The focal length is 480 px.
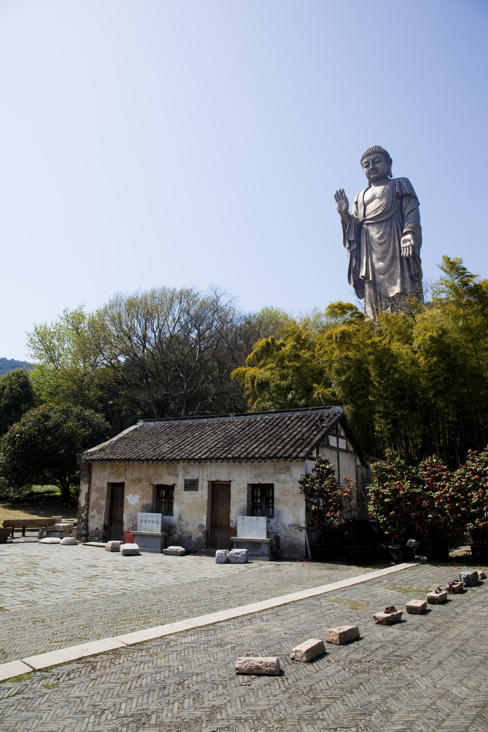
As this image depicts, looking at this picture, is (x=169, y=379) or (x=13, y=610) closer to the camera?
(x=13, y=610)

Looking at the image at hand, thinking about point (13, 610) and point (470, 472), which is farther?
point (470, 472)

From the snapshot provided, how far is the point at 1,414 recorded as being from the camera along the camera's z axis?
30.7 metres

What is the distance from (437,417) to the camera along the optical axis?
17.1 metres

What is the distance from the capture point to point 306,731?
3.41 m

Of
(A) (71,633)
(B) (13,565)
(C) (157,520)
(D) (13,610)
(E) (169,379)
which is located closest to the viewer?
(A) (71,633)

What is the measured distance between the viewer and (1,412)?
3072cm

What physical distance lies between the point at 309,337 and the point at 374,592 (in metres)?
14.1

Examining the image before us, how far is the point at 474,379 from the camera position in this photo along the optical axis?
51.6 ft

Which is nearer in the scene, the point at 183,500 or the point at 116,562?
the point at 116,562

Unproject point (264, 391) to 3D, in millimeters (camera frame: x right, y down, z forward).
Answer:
(922, 1129, 21516)

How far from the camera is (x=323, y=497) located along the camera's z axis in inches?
516

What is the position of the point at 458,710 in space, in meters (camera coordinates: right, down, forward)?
(1.66, 2.67, 3.74)

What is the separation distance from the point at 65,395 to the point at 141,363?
5.90 metres

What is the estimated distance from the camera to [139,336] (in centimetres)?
3047

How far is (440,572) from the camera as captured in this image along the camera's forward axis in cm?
1077

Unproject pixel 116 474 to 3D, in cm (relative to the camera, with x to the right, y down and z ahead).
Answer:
(-465, 396, 1769)

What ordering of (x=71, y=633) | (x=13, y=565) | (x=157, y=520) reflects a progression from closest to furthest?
(x=71, y=633) → (x=13, y=565) → (x=157, y=520)

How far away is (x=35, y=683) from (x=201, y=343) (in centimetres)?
2698

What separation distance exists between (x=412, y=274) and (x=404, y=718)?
29.0 m

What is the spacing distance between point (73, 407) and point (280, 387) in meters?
13.6

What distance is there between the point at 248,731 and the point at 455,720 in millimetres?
1549

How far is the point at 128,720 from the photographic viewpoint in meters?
3.60
